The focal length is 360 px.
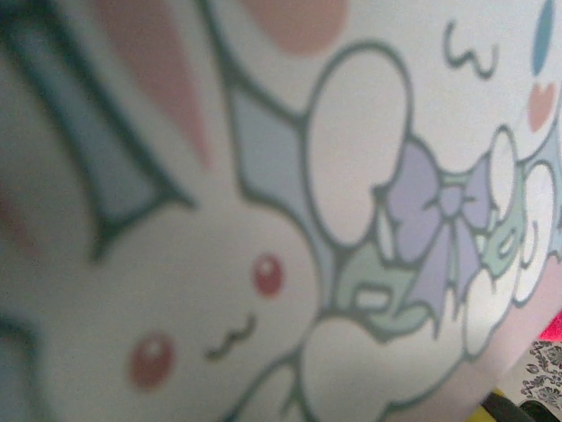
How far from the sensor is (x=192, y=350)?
0.103 feet

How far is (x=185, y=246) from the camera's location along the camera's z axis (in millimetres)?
30

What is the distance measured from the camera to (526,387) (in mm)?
513

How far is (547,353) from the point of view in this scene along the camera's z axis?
504mm
